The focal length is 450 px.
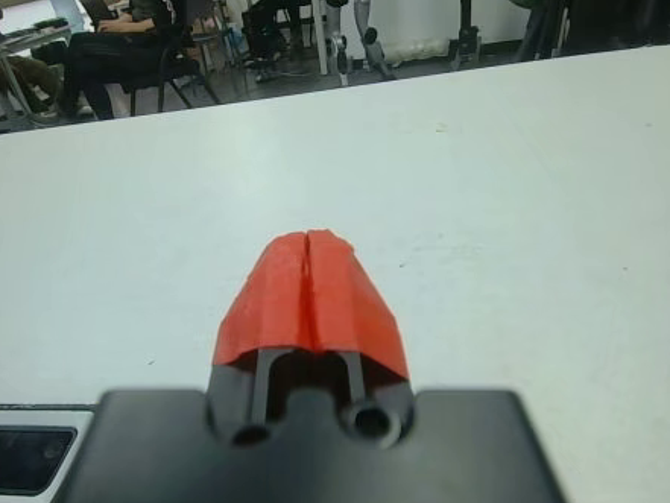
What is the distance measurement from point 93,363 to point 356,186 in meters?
0.24

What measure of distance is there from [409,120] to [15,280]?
39.3 centimetres

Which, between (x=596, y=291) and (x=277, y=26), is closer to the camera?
(x=596, y=291)

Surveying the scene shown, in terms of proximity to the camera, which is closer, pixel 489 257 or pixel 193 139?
pixel 489 257

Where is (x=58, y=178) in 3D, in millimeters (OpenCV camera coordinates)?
(-324, -86, 518)

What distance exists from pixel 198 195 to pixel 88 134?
0.38 m

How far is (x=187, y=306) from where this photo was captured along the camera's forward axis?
27.0cm

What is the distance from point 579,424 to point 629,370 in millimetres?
38

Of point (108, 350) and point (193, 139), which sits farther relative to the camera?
point (193, 139)

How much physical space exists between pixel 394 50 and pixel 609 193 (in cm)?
328.6

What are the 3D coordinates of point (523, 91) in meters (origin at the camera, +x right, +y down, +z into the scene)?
(0.201, -0.170, 0.515)

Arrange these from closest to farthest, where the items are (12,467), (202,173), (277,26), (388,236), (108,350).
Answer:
(12,467) < (108,350) < (388,236) < (202,173) < (277,26)

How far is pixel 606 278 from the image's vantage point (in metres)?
0.24

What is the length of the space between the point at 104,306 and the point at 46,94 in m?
3.44

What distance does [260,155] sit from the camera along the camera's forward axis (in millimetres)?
473

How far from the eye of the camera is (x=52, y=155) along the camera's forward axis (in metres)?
0.60

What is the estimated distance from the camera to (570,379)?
19.0 centimetres

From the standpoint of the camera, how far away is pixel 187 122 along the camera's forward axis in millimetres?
633

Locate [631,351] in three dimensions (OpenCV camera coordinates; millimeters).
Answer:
(126, 43, 198)

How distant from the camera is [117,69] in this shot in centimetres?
246.6

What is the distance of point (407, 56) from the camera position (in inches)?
130.06

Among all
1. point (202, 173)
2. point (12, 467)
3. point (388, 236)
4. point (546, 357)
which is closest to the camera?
point (12, 467)

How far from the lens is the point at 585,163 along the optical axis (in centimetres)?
35.1
